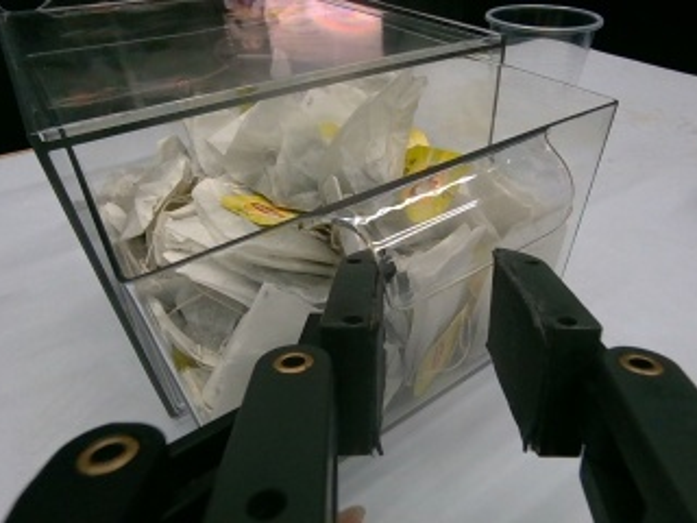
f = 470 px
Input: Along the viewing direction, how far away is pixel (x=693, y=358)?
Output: around 18.9 cm
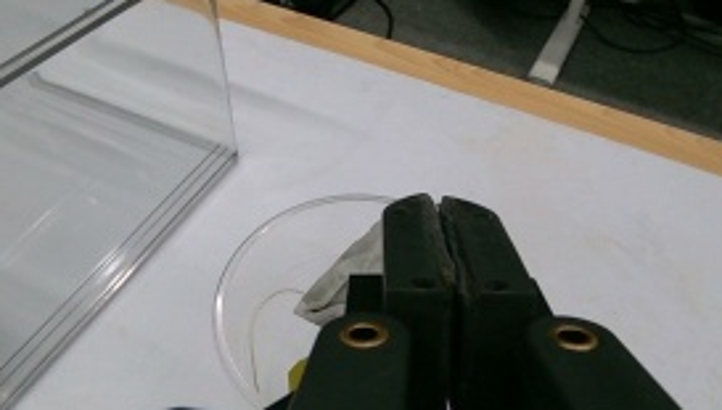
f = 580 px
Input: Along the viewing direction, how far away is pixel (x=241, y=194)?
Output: around 29.1 cm
